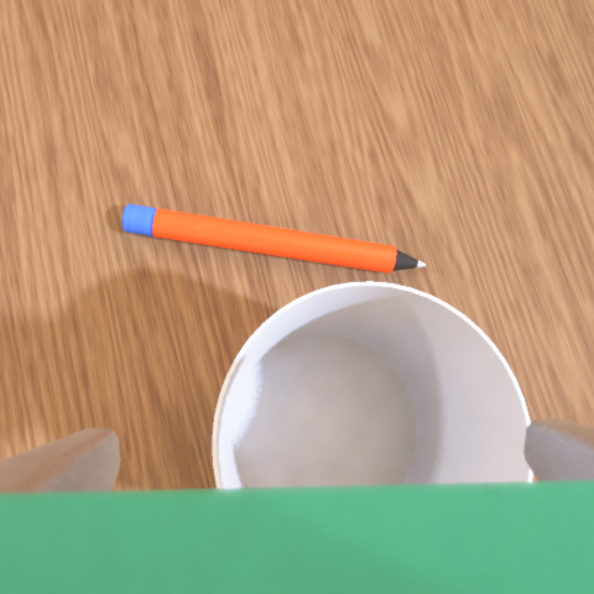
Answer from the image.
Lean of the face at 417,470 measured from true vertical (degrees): 4
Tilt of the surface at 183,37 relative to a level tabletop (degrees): 0
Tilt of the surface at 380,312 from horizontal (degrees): 88
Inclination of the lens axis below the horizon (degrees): 76
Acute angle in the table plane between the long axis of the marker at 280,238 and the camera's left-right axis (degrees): 7
